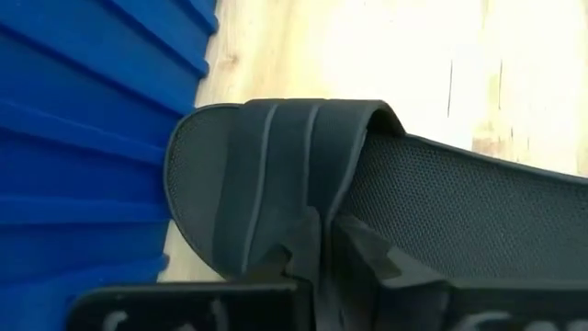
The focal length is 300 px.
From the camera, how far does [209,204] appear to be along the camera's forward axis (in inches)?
6.36

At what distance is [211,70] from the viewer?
0.20m

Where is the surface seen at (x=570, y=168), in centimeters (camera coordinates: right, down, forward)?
(13.2, 0.1, 14.2)

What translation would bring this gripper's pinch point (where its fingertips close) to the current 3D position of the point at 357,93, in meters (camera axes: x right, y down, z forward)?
(0.026, -0.062, 0.064)

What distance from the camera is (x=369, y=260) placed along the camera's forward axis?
0.217 ft

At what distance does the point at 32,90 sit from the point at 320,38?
0.481 ft

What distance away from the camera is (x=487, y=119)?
15.5cm

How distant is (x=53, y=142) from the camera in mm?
109

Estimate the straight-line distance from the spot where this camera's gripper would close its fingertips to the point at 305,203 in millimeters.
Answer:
17

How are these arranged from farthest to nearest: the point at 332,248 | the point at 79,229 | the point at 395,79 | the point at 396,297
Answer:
the point at 395,79
the point at 79,229
the point at 332,248
the point at 396,297

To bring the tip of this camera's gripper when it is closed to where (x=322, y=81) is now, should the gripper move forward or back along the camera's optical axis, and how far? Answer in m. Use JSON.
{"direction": "forward", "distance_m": 0.072}

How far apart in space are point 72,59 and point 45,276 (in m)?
0.08

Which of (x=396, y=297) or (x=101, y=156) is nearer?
(x=396, y=297)

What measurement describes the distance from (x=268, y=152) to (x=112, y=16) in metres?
0.09

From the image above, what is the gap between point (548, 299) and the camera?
0.04m

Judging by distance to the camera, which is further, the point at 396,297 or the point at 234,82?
the point at 234,82

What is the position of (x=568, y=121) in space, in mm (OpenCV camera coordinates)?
(134, -22, 145)

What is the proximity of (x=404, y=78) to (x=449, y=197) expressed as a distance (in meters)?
0.08

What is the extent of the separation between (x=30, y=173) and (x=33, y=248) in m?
0.03

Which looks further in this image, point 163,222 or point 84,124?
point 163,222

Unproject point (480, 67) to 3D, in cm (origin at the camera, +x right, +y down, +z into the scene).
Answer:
(9.9, -5.4, 15.9)

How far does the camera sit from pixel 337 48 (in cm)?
18.2

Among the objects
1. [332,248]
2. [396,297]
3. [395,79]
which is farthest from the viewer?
[395,79]

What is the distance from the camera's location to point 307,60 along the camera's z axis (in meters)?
0.19

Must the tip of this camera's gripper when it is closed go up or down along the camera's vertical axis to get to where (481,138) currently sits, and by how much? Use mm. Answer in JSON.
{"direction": "up", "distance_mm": 34}

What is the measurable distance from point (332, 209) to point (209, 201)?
8.2cm

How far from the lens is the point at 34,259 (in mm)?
109
